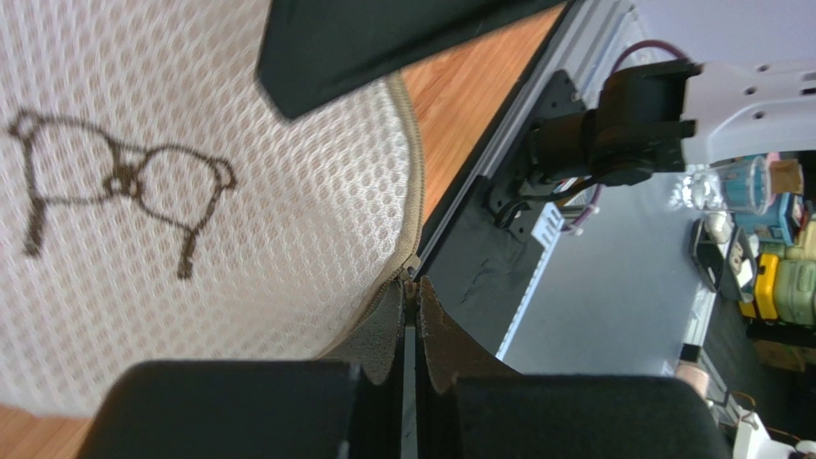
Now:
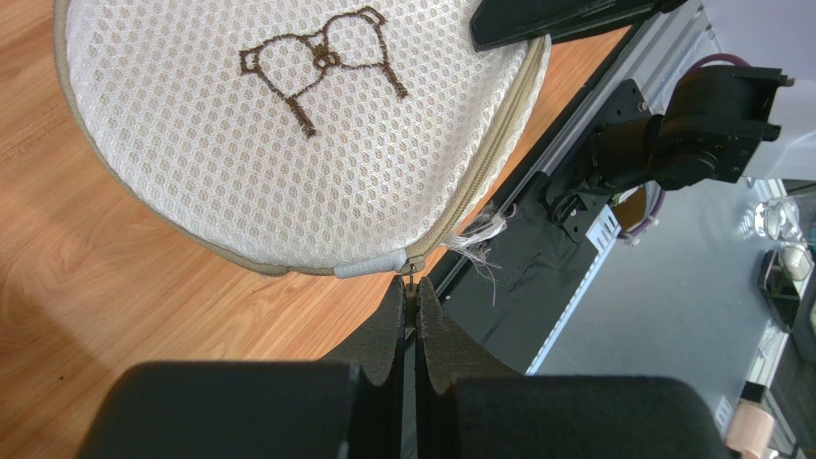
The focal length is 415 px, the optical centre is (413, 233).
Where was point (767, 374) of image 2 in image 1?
[700, 333]
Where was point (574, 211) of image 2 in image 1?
[518, 213]
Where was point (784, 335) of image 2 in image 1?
[712, 295]
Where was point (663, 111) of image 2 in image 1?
[595, 101]
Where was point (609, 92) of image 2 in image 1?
[542, 85]
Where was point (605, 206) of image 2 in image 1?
[548, 202]
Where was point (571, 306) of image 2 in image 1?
[523, 306]
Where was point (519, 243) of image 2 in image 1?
[466, 252]
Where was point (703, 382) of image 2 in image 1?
[647, 352]
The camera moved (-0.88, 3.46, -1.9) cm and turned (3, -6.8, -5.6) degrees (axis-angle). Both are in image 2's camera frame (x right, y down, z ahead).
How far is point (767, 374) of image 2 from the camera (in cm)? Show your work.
In image 1: (700, 333)
Lens distortion: small
Corrected for the turn = (700, 333) rotated by (-3, 6.8, 5.6) degrees = (771, 401)
Parallax in y = 401 - 374 = 27 px
Pixels from centre = 401 - 233 = 168 px
Depth = (focal length * move down - pixels from centre * move ahead) / parallax = (415 * 3.46 - 168 * (-1.9)) / 27 = (1435.9 - (-319.2)) / 27 = 1755.1 / 27 = 65.0 cm
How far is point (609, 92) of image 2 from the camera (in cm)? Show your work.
In image 1: (542, 85)
Lens distortion: small
Corrected for the turn = (542, 85) rotated by (-3, 6.8, 5.6) degrees = (609, 119)
Parallax in y = 119 - 92 = 27 px
Pixels from centre = 119 - 233 = -114 px
Depth = (focal length * move down - pixels from centre * move ahead) / parallax = (415 * 3.46 - (-114) * (-1.9)) / 27 = (1435.9 - 216.6) / 27 = 1219.3 / 27 = 45.2 cm
